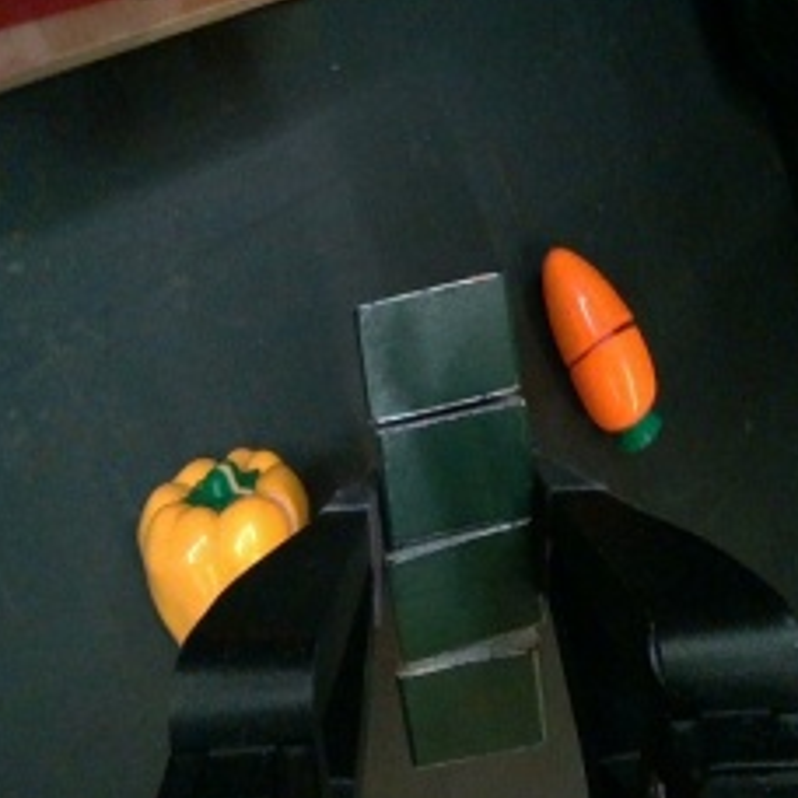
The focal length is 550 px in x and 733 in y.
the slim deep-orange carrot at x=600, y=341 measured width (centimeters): 3.6
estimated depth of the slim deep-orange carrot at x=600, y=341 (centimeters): 25.5
